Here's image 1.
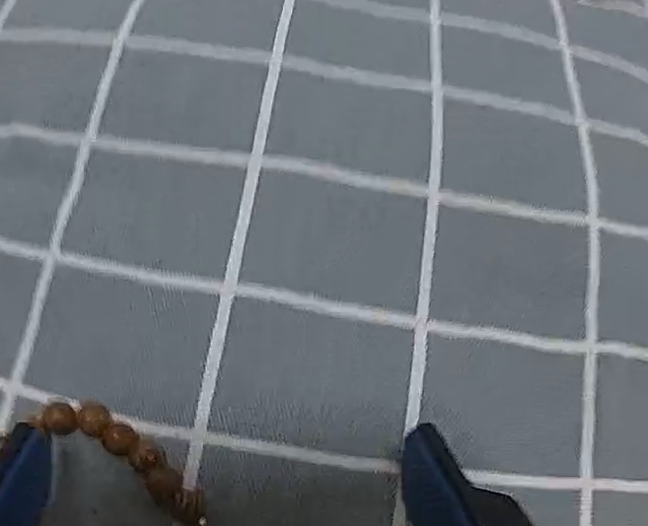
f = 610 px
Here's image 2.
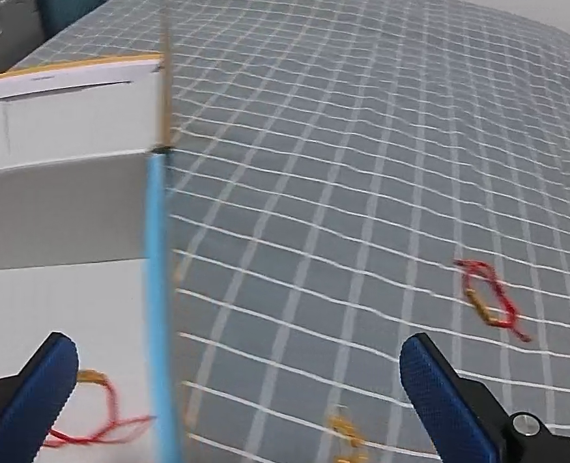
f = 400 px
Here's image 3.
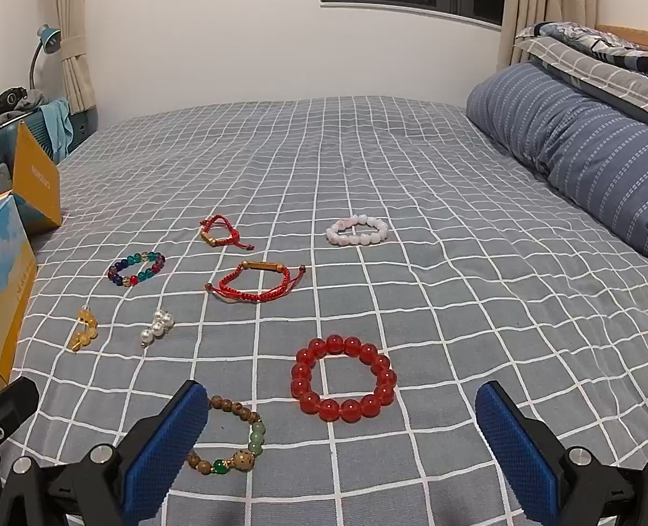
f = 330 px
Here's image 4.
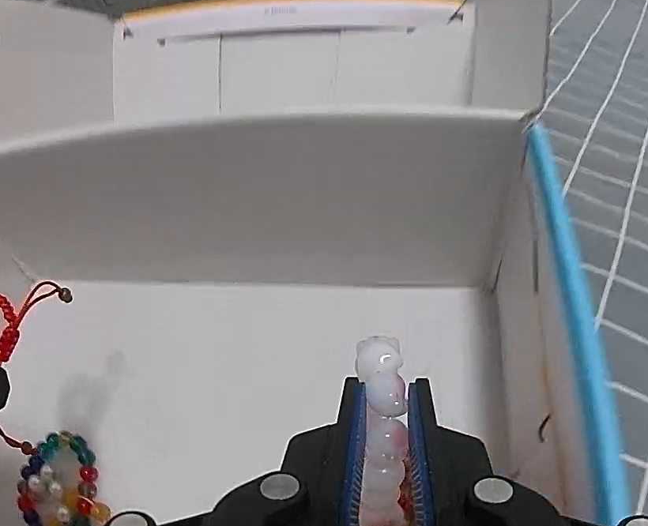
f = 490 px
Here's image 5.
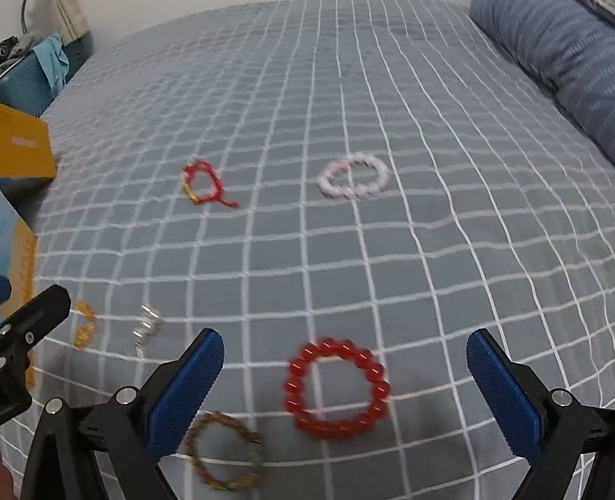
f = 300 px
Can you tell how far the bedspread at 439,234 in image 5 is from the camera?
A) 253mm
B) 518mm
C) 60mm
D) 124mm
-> A) 253mm
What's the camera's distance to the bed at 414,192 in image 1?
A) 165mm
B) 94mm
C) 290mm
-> A) 165mm
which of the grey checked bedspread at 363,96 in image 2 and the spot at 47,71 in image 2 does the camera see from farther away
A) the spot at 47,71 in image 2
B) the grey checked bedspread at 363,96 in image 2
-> B) the grey checked bedspread at 363,96 in image 2
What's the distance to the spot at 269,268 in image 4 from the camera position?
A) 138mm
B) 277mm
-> B) 277mm
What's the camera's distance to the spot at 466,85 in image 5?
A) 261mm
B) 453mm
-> B) 453mm
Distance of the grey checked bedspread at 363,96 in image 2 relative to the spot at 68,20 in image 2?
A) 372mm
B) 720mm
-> B) 720mm
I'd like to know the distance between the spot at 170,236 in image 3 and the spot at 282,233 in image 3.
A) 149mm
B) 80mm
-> A) 149mm
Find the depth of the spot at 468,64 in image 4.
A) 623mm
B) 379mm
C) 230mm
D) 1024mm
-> B) 379mm
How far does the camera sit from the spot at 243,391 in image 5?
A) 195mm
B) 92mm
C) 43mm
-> A) 195mm
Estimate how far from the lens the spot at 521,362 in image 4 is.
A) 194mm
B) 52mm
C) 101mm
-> A) 194mm
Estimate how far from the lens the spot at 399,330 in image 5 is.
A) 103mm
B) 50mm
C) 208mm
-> C) 208mm
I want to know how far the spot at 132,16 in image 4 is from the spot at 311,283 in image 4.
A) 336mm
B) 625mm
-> A) 336mm
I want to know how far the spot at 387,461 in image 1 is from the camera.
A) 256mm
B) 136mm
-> B) 136mm
